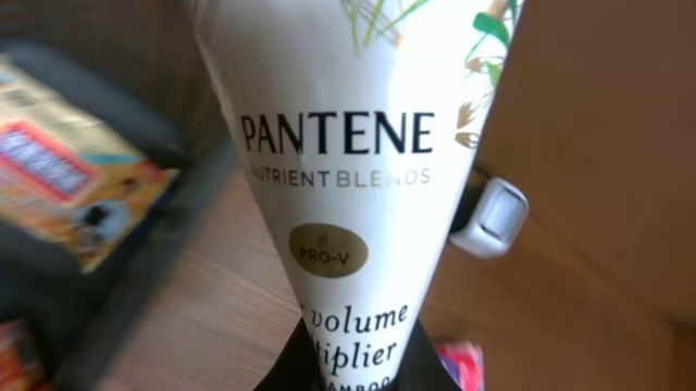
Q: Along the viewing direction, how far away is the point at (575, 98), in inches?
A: 18.5 in
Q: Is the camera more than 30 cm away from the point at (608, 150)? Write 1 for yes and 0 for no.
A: 1
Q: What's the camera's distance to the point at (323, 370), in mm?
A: 62 mm
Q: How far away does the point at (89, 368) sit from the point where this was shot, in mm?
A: 376 mm
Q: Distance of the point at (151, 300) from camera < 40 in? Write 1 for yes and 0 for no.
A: 1
